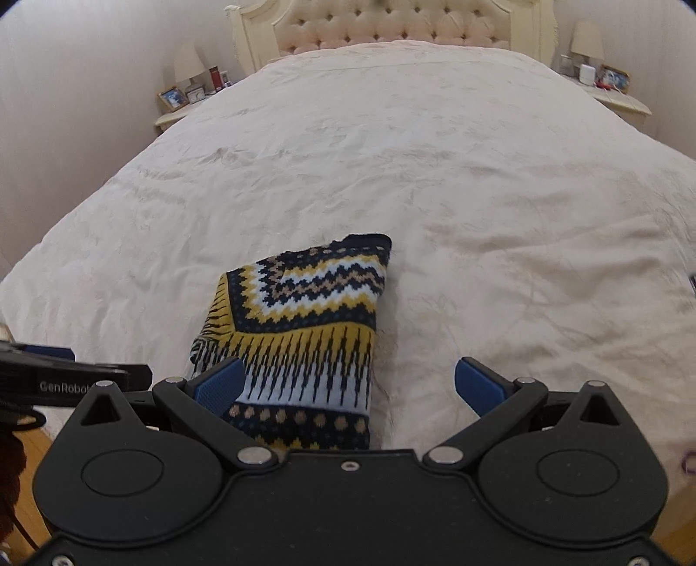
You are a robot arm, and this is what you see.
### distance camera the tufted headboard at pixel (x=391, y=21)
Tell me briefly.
It's 1.071m away.

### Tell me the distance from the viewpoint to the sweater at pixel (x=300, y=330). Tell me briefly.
Maybe 0.316m.

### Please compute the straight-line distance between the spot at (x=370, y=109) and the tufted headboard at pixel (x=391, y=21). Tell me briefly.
Straight line: 0.809m.

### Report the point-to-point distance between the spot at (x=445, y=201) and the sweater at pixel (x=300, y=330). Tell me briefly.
Somewhere around 0.305m.

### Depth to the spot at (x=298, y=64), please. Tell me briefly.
The spot at (x=298, y=64) sits about 1.139m away.

